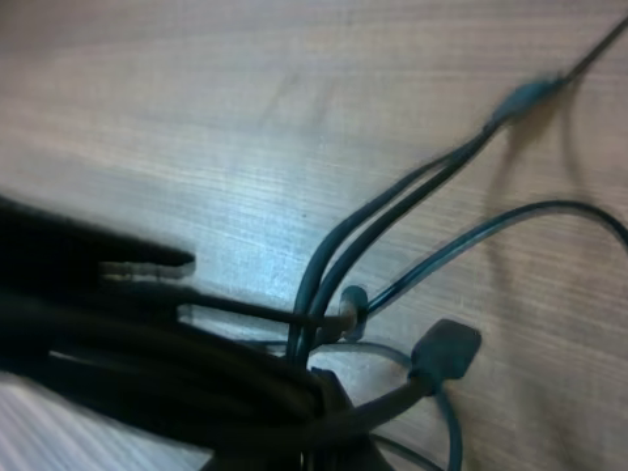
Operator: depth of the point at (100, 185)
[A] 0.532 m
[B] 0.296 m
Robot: [B] 0.296 m
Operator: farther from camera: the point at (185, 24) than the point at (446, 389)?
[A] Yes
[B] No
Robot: [A] Yes
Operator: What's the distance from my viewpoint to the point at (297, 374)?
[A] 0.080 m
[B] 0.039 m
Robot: [A] 0.080 m
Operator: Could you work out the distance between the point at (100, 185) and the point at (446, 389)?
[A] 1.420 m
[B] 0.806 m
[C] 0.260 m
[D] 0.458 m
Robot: [C] 0.260 m
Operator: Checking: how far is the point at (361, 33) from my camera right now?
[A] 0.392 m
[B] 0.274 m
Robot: [B] 0.274 m
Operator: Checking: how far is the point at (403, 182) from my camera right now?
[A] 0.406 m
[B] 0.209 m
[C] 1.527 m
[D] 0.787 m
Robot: [B] 0.209 m
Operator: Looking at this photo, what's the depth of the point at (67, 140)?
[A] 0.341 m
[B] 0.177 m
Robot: [A] 0.341 m
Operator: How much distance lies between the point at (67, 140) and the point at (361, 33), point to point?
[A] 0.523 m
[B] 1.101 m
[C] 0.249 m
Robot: [C] 0.249 m
